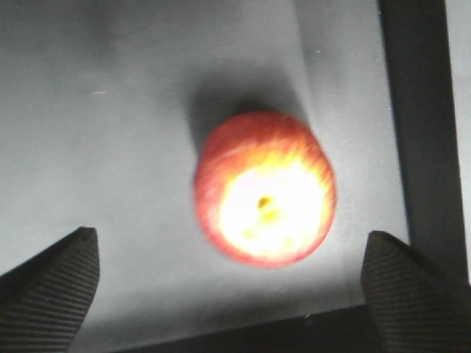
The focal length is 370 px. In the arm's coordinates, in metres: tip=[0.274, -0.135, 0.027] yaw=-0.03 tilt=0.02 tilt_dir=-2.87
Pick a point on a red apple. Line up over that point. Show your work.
Red apple: pixel (265, 187)
Going straight down, the gripper lands at: (241, 191)
Gap right in the image ≈ 0.011 m
Gap up in the image ≈ 0.002 m
Image right, in the arm's axes = (cos(yaw), sin(yaw)) = (cos(-0.03), sin(-0.03)) = (1.000, -0.030)
Image up, in the arm's axes = (-sin(yaw), cos(yaw)) = (0.030, 1.000)
Move = gap right * image right + gap up * image up = 0.011 * (1.000, -0.030) + 0.002 * (0.030, 1.000) = (0.011, 0.002) m
Goal = tip + move = (0.274, -0.135) + (0.011, 0.002) = (0.285, -0.133) m
Length of the move = sqrt(0.011^2 + 0.002^2) = 0.011 m
Lined up before moving (within 0.02 m)? 0.011 < 0.02, so yes
